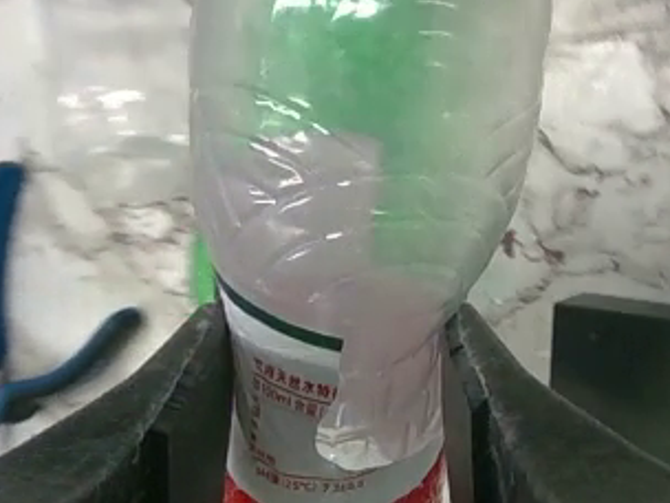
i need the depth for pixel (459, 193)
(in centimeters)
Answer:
Approx. 11.5 cm.
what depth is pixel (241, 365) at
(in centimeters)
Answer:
Approx. 13.8 cm.
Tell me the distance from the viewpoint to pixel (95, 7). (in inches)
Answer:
Approx. 15.5 in.
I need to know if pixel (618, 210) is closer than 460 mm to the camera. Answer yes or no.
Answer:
Yes.
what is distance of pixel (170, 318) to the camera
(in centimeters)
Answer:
Approx. 38.0 cm.
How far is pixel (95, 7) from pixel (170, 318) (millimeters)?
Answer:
Approx. 145 mm.
